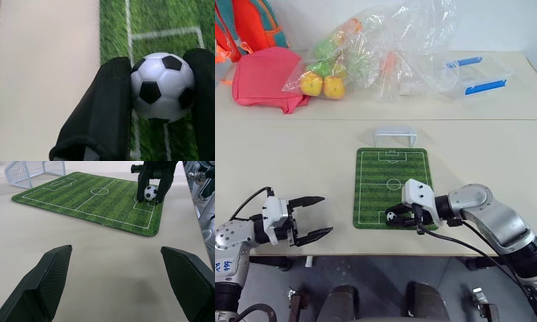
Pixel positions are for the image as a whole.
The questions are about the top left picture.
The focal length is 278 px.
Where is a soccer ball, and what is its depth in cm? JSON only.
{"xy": [163, 86], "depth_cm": 8.2}
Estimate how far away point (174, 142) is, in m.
0.098
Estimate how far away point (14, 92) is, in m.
0.118
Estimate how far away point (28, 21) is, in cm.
13.3
